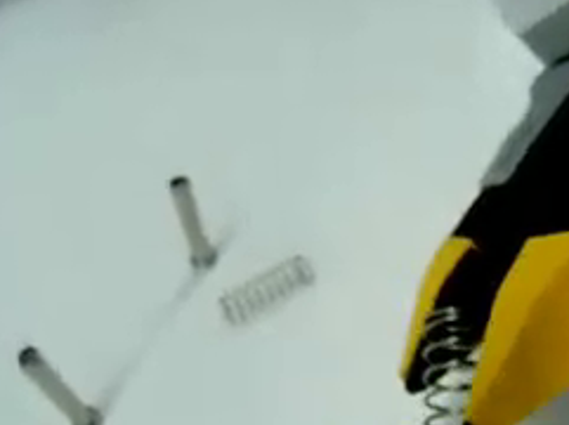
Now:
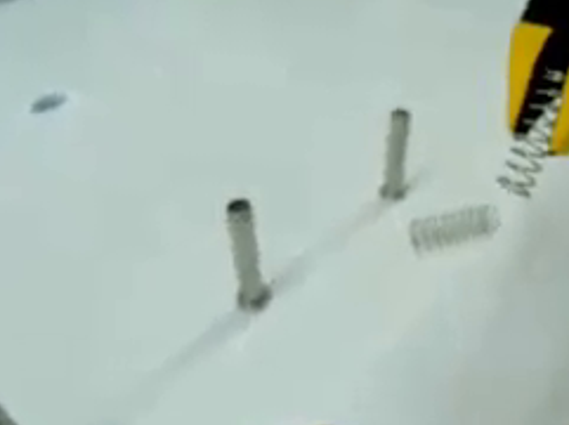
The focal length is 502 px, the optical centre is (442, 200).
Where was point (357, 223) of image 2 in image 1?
[174, 304]
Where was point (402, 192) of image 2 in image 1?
[213, 258]
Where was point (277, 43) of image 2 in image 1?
[95, 94]
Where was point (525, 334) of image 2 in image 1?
[359, 399]
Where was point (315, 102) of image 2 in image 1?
[129, 160]
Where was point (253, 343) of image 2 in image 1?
out of view
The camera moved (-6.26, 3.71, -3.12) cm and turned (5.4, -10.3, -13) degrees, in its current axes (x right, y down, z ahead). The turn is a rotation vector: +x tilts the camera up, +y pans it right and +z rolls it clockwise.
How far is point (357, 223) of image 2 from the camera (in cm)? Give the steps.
In image 1: (174, 304)
Lens distortion: too large to triangulate
Depth ~ 28.8 cm
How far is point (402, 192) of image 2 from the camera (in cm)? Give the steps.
In image 1: (213, 258)
Lens distortion: too large to triangulate
Depth ~ 31.8 cm
